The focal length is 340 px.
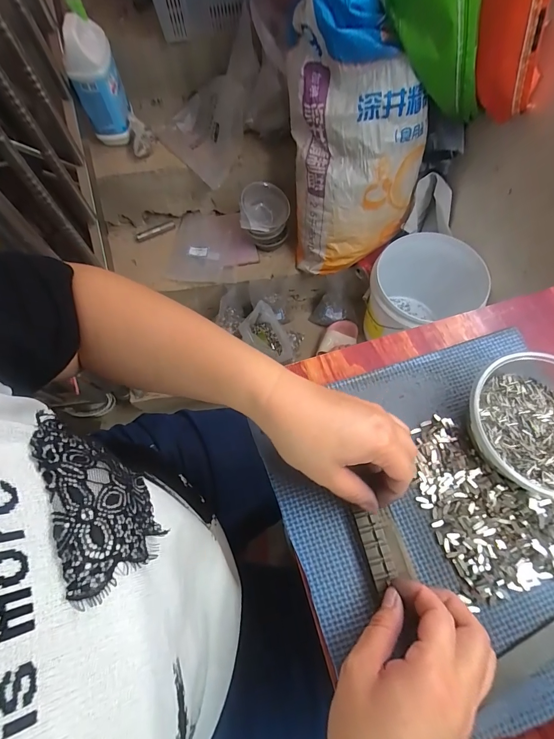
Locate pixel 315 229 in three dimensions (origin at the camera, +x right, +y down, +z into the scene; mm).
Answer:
(97, -355, 872)

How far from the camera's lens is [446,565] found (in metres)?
0.27

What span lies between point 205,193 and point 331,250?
0.42 m

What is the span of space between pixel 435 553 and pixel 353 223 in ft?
2.45

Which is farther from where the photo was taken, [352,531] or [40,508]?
[352,531]

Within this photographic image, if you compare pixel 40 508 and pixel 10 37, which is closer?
pixel 40 508

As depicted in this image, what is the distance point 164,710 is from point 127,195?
114.8 centimetres

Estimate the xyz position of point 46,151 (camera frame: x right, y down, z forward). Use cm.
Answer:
(-48.3, -45.6, 72.0)

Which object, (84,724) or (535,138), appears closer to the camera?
(84,724)

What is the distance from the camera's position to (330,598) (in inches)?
10.45

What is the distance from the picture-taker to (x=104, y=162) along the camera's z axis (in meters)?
0.96

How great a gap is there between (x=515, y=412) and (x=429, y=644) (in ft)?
0.63

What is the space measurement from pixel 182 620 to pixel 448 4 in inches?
33.04

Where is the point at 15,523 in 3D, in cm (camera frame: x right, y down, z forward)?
(-11.7, 6.9, 15.3)

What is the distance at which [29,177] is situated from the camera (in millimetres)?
632

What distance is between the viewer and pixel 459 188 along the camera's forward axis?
93.1 centimetres

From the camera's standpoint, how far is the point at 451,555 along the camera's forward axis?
272mm

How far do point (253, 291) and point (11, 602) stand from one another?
3.066 ft

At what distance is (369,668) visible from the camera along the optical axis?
210mm

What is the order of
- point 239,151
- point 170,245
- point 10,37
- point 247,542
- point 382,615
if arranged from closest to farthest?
point 382,615 → point 247,542 → point 10,37 → point 239,151 → point 170,245

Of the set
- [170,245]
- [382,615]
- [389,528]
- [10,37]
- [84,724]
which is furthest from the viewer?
[170,245]

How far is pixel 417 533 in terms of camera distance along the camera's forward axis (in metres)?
0.28

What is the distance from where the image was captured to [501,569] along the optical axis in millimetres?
267
